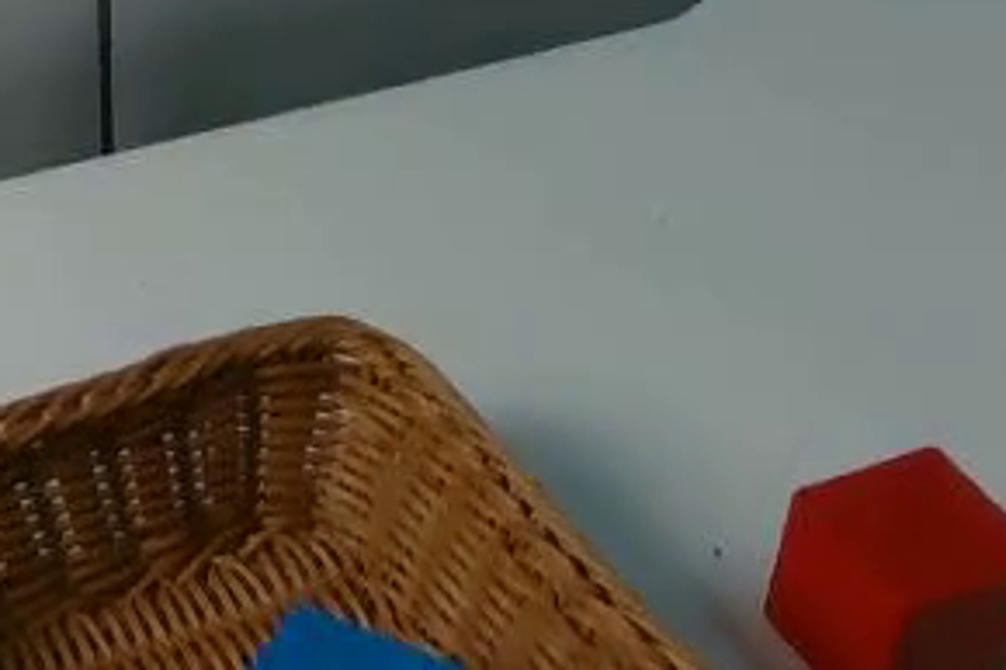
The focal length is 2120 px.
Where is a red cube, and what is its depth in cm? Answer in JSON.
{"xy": [907, 581], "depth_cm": 56.7}
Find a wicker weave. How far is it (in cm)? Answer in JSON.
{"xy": [22, 598], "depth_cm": 60.4}
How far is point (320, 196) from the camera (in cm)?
77.9
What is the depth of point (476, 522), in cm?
57.7
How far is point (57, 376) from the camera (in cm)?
69.9
